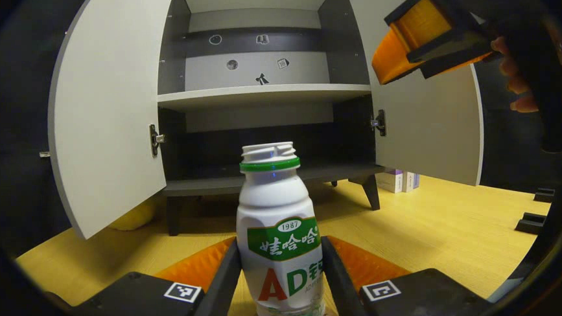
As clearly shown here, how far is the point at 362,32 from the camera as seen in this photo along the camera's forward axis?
38.4cm

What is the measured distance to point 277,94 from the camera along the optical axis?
0.40 m

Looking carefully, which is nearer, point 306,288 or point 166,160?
point 306,288

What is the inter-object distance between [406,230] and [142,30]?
0.66 m

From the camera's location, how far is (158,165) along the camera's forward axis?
341 mm

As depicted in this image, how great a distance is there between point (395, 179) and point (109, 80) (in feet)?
2.25

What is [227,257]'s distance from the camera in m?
0.11

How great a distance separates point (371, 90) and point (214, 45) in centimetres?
52.7

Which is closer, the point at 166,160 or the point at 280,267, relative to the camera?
the point at 280,267

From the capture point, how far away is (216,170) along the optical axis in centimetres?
54.3

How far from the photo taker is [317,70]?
650 millimetres

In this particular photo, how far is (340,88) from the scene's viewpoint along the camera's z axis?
15.37 inches

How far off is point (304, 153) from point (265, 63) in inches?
14.40

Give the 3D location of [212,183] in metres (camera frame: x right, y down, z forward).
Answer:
(-0.145, 0.063, 0.419)

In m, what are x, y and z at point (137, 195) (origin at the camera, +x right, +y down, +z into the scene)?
(-0.211, 0.068, 0.249)

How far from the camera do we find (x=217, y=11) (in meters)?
0.55

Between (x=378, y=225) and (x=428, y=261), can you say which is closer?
(x=428, y=261)
